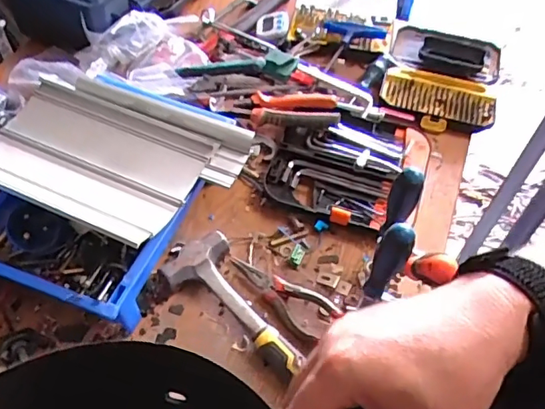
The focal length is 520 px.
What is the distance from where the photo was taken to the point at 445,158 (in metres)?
0.786

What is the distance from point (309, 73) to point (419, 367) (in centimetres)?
66.0

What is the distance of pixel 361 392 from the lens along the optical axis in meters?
0.238

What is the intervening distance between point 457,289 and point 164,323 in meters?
0.418

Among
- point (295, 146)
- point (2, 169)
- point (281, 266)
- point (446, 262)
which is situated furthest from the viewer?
point (295, 146)

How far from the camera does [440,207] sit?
72.6cm

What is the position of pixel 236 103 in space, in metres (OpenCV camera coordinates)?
(-0.053, -0.150, 0.765)

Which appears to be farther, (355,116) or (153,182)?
(355,116)

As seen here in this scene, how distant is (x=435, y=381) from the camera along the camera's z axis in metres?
0.234

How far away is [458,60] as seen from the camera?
2.751ft

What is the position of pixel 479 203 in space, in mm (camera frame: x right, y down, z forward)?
(610, -3, 1532)

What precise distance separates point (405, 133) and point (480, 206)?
0.887m

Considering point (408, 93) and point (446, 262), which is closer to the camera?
point (446, 262)

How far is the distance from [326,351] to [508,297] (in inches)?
3.66

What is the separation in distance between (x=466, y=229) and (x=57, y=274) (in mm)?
1217

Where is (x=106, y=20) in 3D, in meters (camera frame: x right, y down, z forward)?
(-0.266, -0.295, 0.823)

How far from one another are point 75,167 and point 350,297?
0.363 m

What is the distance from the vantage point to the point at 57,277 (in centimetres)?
57.4

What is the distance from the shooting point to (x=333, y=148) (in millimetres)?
757

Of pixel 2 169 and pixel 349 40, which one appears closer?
pixel 2 169

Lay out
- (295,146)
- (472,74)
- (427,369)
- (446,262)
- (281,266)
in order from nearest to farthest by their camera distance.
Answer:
(427,369) < (446,262) < (281,266) < (295,146) < (472,74)

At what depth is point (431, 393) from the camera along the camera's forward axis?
0.765 feet

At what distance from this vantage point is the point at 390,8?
95.2cm
